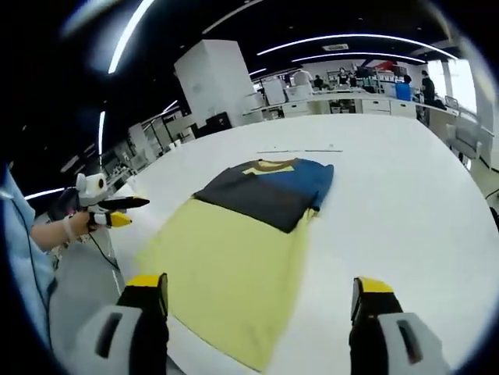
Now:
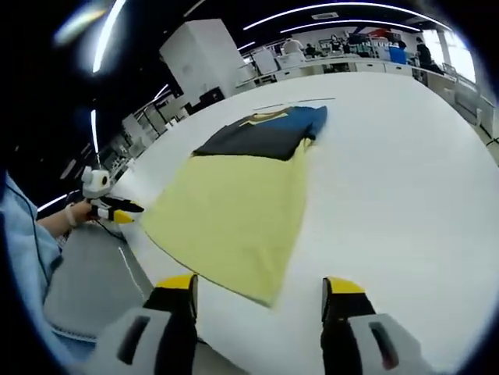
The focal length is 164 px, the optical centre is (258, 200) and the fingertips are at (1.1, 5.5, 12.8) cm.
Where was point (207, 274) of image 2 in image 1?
[196, 328]
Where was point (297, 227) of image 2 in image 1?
[292, 306]
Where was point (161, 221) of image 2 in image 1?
[156, 263]
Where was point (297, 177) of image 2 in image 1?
[297, 254]
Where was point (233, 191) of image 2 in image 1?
[231, 259]
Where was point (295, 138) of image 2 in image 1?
[299, 207]
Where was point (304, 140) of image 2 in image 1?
[308, 211]
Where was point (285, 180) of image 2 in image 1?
[285, 256]
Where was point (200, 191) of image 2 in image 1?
[198, 247]
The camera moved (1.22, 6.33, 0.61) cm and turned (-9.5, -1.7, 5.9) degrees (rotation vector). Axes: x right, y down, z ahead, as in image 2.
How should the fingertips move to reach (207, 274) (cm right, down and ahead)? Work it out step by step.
Same point in image 1: (196, 328)
Lens distortion: too large to triangulate
Estimated depth: about 16.0 cm
Right of the camera: about -5.5 cm
Down from the camera: about 8.0 cm
From the fingertips = (right, down, depth) - fingertips = (-5.5, 8.0, 16.0) - (1.1, 5.5, 12.8) = (-6.6, 2.5, 3.2) cm
Is that point where the fingertips would close? no
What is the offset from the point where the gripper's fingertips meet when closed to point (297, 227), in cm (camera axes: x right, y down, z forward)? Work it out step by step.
Same point in image 1: (292, 306)
Lens distortion: too large to triangulate
Estimated depth: about 15.8 cm
Right of the camera: about 3.9 cm
Down from the camera: about 2.7 cm
From the fingertips = (right, down, depth) - fingertips = (3.9, 2.7, 15.8) - (1.1, 5.5, 12.8) = (2.8, -2.8, 3.0) cm
Is that point where the fingertips would close? no
